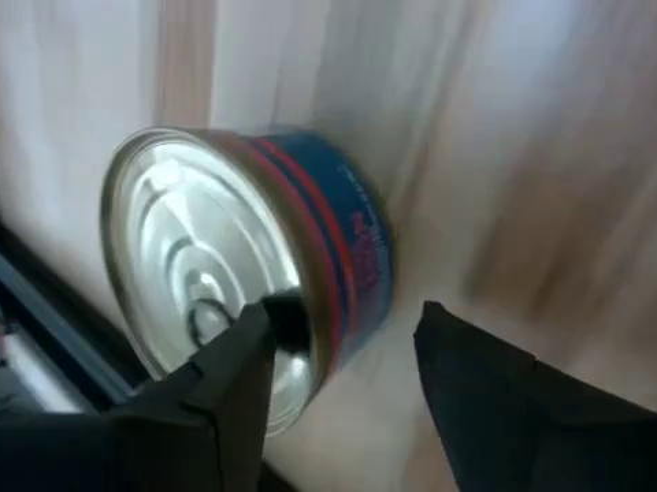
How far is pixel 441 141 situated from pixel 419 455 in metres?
0.097

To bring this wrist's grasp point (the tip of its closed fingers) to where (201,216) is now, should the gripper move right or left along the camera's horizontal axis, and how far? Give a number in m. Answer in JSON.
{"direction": "left", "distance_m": 0.034}

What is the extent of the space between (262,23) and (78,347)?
21.3cm

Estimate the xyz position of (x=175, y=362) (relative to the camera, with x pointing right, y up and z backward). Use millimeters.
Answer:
(-47, -36, -134)

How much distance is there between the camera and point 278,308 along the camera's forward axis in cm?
9.9

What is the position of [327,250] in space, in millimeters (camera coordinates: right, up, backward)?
(0, -1, -100)

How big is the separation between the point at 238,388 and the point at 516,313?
7.3 cm

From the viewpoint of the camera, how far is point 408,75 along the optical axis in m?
0.108

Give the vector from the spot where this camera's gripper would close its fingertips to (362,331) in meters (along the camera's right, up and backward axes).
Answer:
(0.005, -0.002, -0.007)

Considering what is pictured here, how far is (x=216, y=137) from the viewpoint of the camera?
100 mm

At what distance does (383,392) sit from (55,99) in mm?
201

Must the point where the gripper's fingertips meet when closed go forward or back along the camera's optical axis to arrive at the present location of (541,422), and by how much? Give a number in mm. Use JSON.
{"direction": "back", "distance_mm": 50}

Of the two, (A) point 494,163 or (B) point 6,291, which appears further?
(B) point 6,291

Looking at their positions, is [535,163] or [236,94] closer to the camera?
[535,163]

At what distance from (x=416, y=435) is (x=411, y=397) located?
0.045 feet

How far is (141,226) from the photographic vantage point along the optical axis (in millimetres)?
121

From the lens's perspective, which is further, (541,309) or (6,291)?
(6,291)

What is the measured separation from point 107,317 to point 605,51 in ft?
0.814

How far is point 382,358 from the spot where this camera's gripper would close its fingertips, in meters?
0.034

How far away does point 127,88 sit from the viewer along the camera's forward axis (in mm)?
171

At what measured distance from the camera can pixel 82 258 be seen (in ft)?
0.783

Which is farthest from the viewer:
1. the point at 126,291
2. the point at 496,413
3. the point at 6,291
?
the point at 6,291

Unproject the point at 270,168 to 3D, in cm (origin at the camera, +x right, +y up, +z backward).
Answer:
(-1.3, 1.7, -9.9)

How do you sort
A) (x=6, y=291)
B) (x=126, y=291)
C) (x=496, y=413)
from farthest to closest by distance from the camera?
(x=6, y=291)
(x=126, y=291)
(x=496, y=413)

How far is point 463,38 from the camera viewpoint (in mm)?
99

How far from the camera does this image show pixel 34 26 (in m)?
0.198

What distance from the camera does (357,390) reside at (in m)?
0.148
